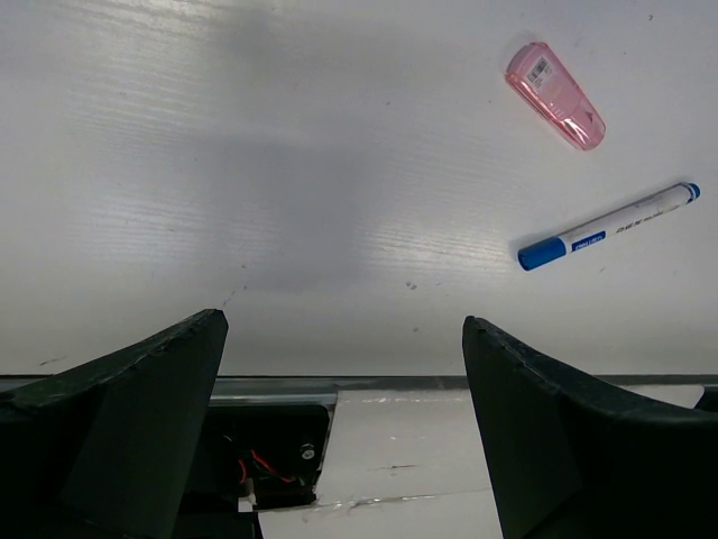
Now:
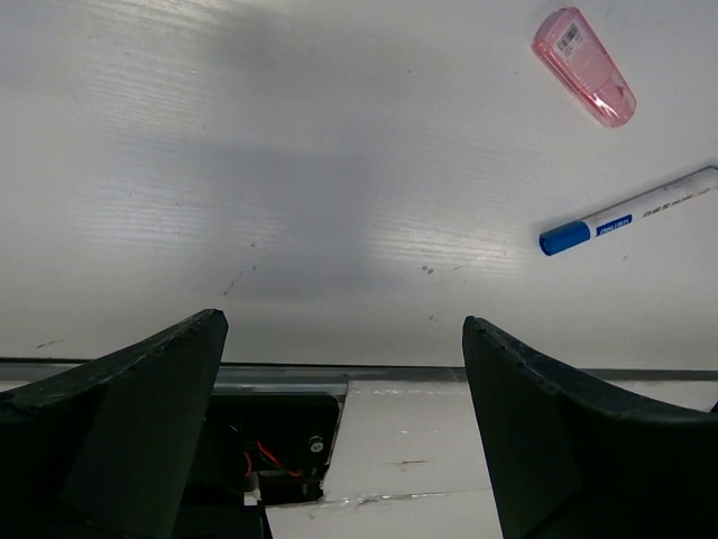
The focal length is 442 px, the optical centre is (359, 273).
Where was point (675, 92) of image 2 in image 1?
[643, 116]
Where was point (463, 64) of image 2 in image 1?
[440, 95]
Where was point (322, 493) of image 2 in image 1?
[315, 497]
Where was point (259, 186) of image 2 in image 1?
[249, 211]
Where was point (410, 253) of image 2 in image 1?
[394, 270]
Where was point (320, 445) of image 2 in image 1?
[311, 452]
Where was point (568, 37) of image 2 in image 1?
[537, 70]
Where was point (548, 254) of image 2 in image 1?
[526, 269]
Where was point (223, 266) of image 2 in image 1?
[217, 285]
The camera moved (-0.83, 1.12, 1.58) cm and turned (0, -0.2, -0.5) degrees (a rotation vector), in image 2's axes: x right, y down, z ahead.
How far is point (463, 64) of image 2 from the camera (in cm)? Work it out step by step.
Match in image 1: (440, 95)
Lens distortion: small
Corrected for the turn = (440, 95) rotated by (0, 0.2, 0.5) degrees = (443, 96)
Disparity in y = 96 - 64 = 32 px
Pixels from centre = 96 - 273 = -177 px
Depth = (focal length · move down - pixels from centre · move ahead) / disparity = (442 · 1.12 - (-177) · 1.58) / 32 = (495.04 - (-279.66)) / 32 = 774.7 / 32 = 24.2 cm
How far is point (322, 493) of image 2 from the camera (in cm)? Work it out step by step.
Match in image 1: (315, 497)
Lens distortion: small
Corrected for the turn = (315, 497) rotated by (0, 0.2, 0.5) degrees = (315, 497)
Disparity in x = 315 - 322 = -7 px, too small to triangulate
Depth ≈ 39.0 cm
